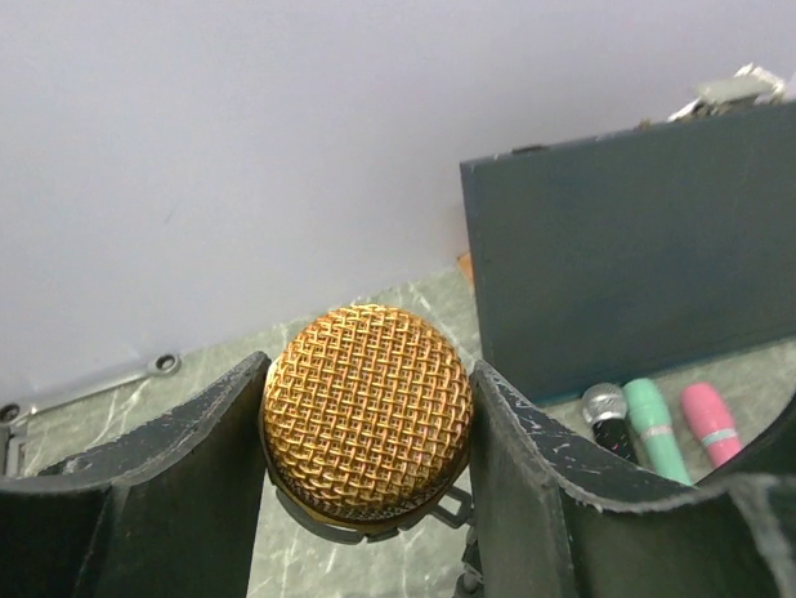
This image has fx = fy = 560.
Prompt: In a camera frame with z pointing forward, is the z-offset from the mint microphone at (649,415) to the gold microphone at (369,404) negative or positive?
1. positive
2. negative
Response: 2. negative

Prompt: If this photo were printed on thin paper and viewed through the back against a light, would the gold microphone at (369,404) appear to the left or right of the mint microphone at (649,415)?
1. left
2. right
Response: 2. right

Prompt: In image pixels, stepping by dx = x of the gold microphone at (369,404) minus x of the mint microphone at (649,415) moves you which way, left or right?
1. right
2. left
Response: 2. left

